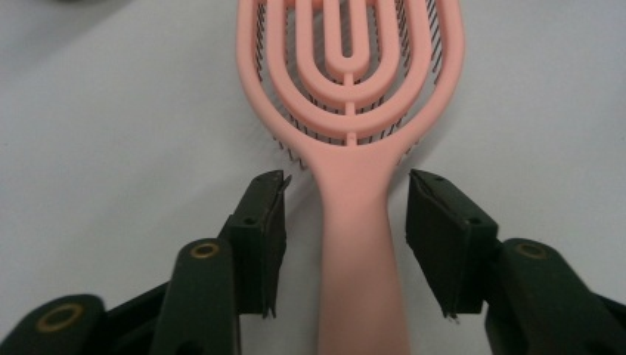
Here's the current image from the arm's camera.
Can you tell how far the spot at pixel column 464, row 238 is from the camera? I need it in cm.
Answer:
It's 6.9 cm away.
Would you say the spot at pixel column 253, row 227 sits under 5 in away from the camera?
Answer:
yep
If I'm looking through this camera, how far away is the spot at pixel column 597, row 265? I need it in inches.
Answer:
Approximately 4.6 in.
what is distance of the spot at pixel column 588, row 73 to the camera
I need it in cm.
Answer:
Looks like 14.5 cm.
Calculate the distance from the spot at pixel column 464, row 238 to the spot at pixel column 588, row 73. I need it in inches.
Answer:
About 5.3 in apart.
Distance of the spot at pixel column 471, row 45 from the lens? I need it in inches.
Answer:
Roughly 5.8 in.
